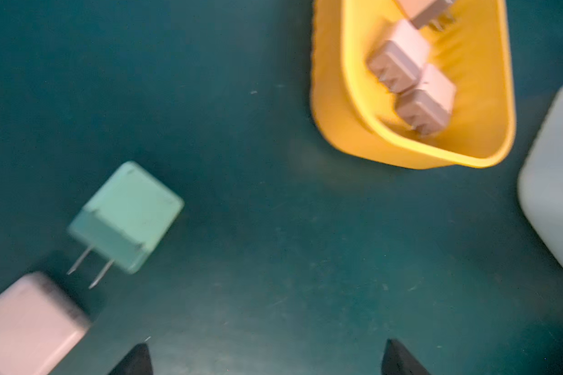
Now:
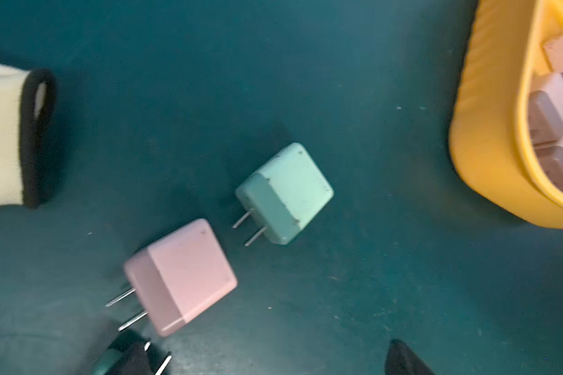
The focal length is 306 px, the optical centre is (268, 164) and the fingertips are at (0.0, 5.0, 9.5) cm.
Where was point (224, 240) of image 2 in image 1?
[69, 285]
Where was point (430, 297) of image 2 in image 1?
[326, 270]
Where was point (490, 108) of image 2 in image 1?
[330, 74]
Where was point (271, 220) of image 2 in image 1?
[110, 253]
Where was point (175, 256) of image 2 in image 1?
out of view
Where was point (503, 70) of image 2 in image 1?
[331, 33]
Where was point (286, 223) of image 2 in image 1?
[128, 251]
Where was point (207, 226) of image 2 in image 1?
[35, 280]
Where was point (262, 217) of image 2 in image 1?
[103, 251]
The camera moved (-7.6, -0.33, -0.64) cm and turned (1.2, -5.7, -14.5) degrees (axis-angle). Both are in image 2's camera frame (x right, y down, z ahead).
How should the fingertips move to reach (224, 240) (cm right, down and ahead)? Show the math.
Same point in image 1: (69, 285)
Lens distortion: small
With the camera's turn undone = (69, 285) rotated by (-1.2, 5.7, 14.5) degrees = (86, 238)
Shift in x = 86 - 224 = -138 px
Pixels from centre = 86 - 268 = -182 px
Depth = (focal length * move right - pixels from centre * move ahead) / shift = (306 * (-7.6) - (-182) * (-0.64)) / (-138) = (-2325.6 - 116.48) / (-138) = -2442.08 / (-138) = 17.7 cm
Right of the camera ~ -2.6 cm
Down from the camera ~ 4.1 cm
From the fingertips = (right, down, depth) - fingertips = (-2.6, 4.1, 17.7) - (0.0, 5.0, 9.5) = (-2.6, -0.9, 8.2) cm
Between the fingers? no
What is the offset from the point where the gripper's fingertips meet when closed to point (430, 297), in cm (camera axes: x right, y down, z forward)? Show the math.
Same point in image 1: (326, 270)
Lens distortion: small
With the camera's turn undone = (326, 270) rotated by (-1.2, 5.7, 14.5) degrees = (328, 295)
Shift in x = 328 - 430 = -102 px
Pixels from centre = 328 - 268 = 60 px
Depth = (focal length * move right - pixels from centre * move ahead) / shift = (306 * (-7.6) - 60 * (-0.64)) / (-102) = (-2325.6 - (-38.4)) / (-102) = -2287.2 / (-102) = 22.4 cm
Right of the camera ~ 11.9 cm
Down from the camera ~ 9.2 cm
From the fingertips = (right, down, depth) - fingertips = (11.9, 9.2, 22.4) - (0.0, 5.0, 9.5) = (11.9, 4.2, 12.9) cm
Between the fingers? no
